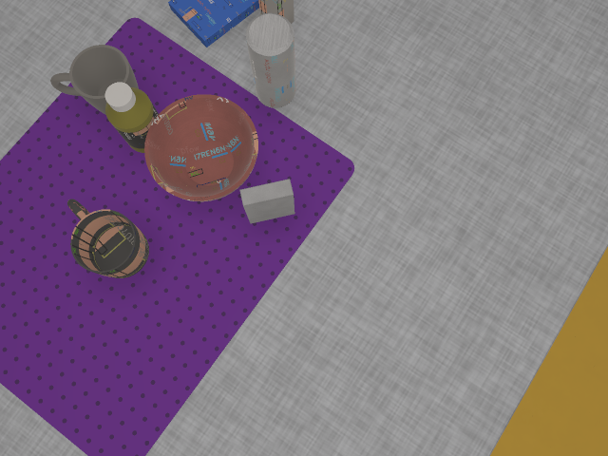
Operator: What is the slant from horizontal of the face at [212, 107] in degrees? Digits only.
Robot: 67
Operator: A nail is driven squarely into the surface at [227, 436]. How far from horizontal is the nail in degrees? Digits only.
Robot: 90
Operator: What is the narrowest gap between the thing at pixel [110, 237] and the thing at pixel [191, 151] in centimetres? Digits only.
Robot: 5.2
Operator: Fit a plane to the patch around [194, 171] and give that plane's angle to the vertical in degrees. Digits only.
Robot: 89
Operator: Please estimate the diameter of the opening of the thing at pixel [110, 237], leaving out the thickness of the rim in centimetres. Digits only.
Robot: 6.9
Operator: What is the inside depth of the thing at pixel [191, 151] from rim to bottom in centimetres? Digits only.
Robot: 5.5
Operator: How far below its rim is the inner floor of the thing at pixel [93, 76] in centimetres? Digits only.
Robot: 6.4
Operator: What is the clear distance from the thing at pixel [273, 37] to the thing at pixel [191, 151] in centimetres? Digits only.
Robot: 3.9
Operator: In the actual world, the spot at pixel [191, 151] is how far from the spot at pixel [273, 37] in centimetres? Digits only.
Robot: 18.8
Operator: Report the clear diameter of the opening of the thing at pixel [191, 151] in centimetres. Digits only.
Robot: 12.4
